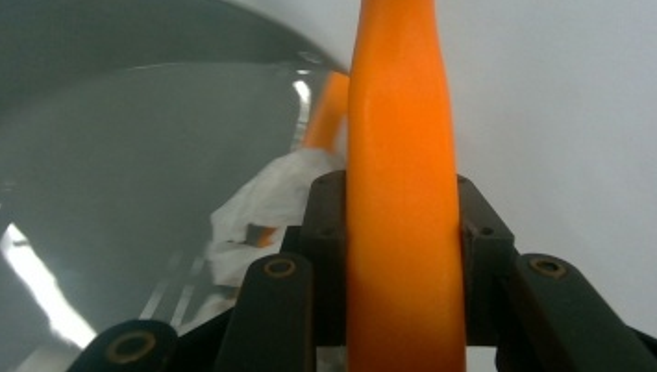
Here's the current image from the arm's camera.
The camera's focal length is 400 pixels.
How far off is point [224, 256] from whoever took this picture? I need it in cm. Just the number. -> 14.3
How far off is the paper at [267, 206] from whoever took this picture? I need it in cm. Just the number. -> 14.7
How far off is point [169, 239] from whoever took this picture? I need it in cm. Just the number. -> 15.4
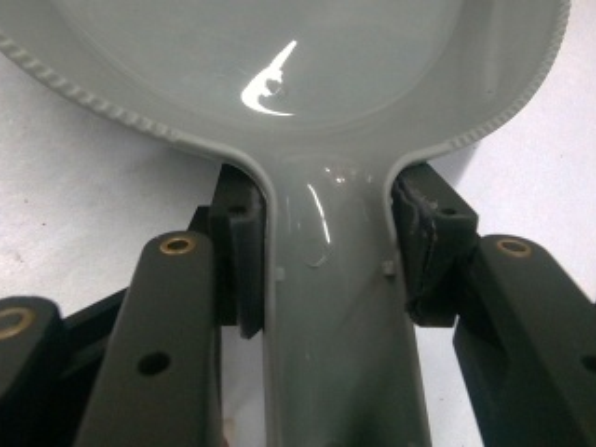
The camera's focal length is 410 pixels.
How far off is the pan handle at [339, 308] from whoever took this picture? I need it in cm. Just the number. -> 8.6
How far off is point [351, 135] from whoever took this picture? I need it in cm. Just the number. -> 11.1
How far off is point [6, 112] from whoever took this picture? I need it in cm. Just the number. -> 10.4
